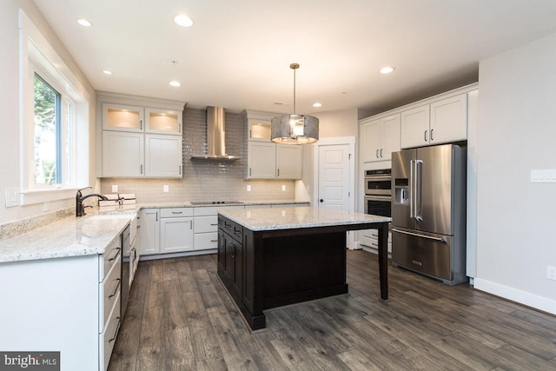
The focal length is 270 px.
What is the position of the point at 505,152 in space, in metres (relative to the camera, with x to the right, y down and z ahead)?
(2.42, -0.35, 2.89)

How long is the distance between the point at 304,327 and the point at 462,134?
115 inches

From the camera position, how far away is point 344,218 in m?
2.68

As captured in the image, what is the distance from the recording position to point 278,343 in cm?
207

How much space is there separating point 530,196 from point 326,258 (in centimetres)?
210

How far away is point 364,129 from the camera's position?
4824 millimetres

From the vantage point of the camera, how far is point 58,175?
2986 mm

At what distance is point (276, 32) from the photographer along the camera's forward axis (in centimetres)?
251

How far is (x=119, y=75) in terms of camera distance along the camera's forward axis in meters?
3.47

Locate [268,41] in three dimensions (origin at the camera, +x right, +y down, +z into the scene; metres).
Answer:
(-0.09, -1.42, 2.67)

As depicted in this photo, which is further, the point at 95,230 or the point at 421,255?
the point at 421,255

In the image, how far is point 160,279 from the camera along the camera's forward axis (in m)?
3.44

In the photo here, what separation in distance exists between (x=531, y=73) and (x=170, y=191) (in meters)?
5.09

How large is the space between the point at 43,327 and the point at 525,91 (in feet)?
14.1

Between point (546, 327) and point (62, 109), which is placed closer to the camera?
point (546, 327)

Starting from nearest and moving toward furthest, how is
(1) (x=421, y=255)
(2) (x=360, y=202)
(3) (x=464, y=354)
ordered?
(3) (x=464, y=354), (1) (x=421, y=255), (2) (x=360, y=202)

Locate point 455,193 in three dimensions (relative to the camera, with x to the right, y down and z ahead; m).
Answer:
(2.14, 0.09, 3.27)

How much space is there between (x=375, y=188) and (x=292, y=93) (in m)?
2.09

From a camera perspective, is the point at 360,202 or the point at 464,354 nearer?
the point at 464,354

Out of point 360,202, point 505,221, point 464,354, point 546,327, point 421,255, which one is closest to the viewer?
point 464,354

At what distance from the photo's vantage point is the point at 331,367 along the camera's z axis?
1.80 meters

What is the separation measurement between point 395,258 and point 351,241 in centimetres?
113

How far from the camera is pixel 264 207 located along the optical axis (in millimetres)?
4973
